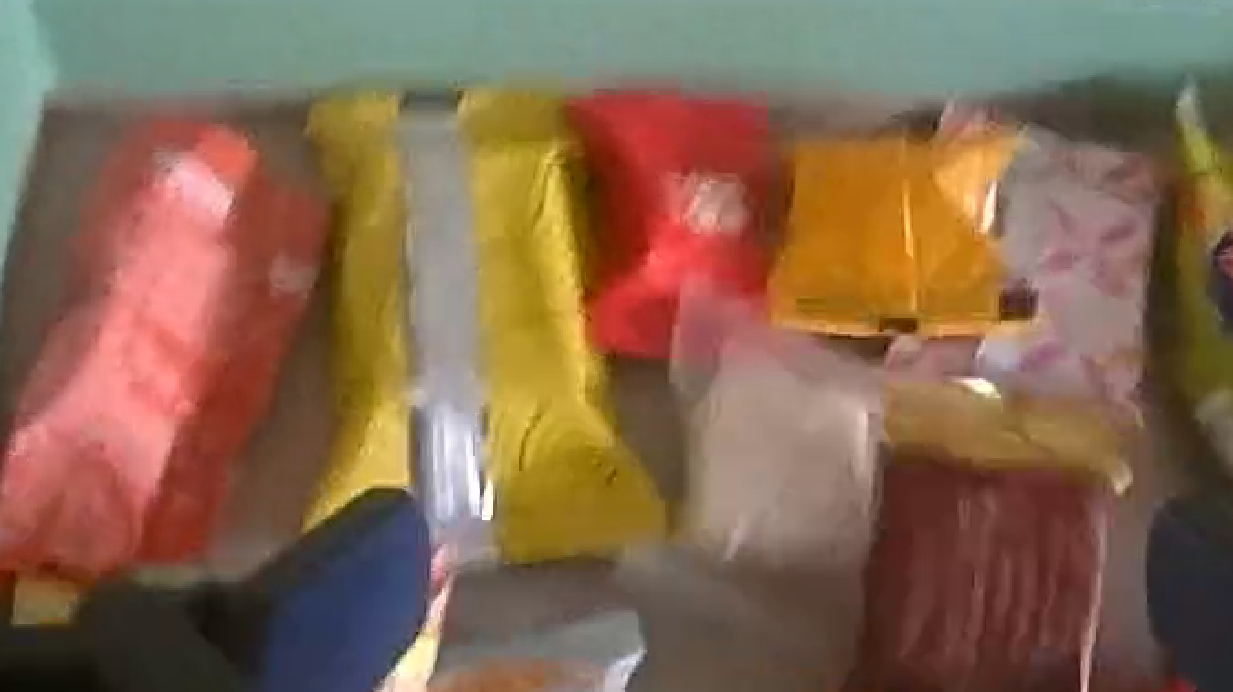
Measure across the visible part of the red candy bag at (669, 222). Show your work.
Actual size ~ 3.8 cm
Edges: (597, 229), (768, 214)
Apparent size = sqrt((768 - 597)**2 + (229 - 214)**2) = 172 px
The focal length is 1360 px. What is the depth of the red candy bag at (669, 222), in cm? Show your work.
Depth = focal length * actual size / apparent size = 1360 * 3.8 / 172 = 30.0 cm
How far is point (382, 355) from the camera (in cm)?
25.6
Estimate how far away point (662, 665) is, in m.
0.246
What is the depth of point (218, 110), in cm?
29.6
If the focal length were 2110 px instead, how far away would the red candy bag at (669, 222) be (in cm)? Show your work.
Depth = focal length * actual size / apparent size = 2110 * 3.8 / 172 = 46.6 cm
